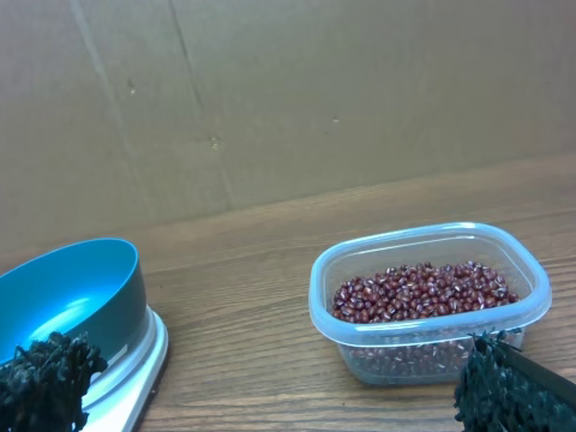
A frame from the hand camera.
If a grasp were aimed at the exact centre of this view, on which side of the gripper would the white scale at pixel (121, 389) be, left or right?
left
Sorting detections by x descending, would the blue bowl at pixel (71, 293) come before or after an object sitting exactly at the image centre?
after
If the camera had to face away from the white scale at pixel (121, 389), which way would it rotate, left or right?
right
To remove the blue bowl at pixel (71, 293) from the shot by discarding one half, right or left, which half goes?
left
